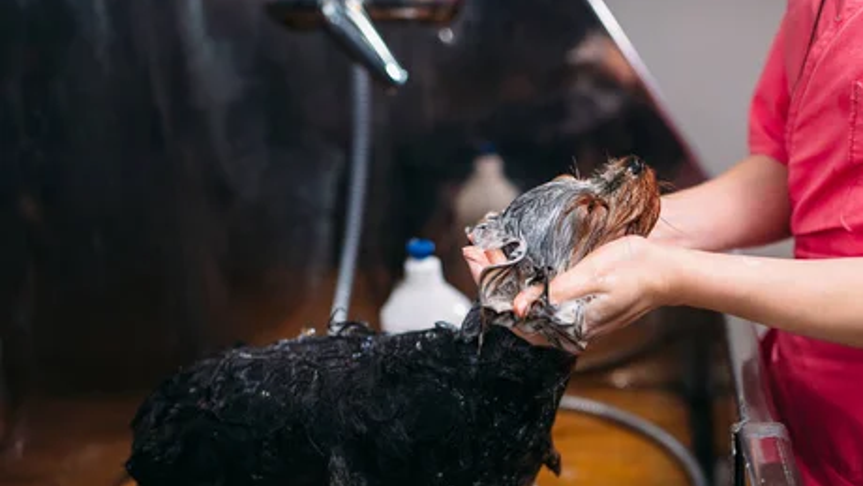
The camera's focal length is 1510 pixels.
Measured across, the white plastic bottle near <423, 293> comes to 71 mm.
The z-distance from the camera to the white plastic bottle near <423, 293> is 1189 mm.
